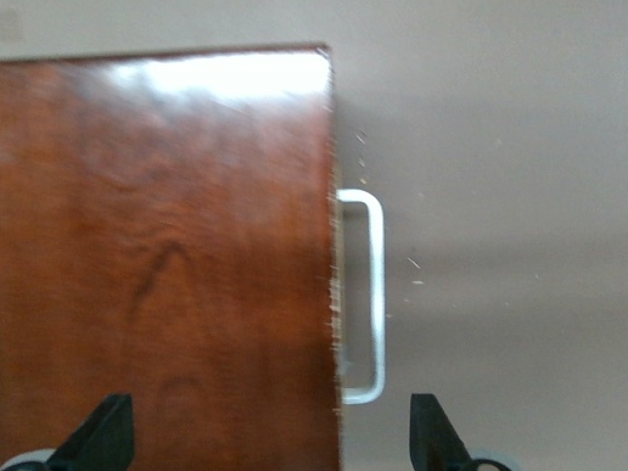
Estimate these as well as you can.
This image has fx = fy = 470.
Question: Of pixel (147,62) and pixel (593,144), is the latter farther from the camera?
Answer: Yes.

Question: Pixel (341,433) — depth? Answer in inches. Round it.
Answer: 12 inches.

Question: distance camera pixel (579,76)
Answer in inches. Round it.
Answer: 19 inches.

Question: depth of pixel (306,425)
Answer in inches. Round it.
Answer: 12 inches.

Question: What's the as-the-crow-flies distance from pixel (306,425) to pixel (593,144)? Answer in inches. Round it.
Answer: 16 inches.

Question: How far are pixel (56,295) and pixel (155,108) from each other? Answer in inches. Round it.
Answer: 5 inches.

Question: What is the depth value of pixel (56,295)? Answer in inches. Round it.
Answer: 12 inches.

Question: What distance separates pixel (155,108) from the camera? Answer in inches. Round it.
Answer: 11 inches.

